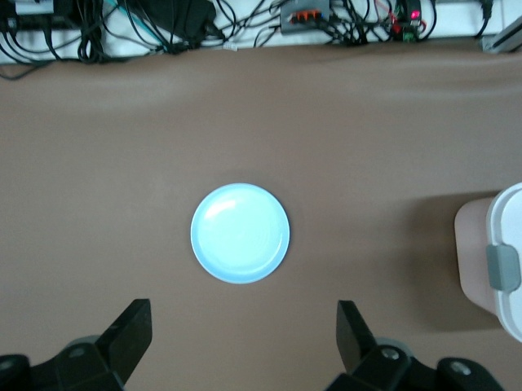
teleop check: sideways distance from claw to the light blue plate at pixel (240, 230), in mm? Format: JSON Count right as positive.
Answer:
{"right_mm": -35}
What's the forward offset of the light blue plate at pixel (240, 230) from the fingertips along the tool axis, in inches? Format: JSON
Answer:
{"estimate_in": 17.2}
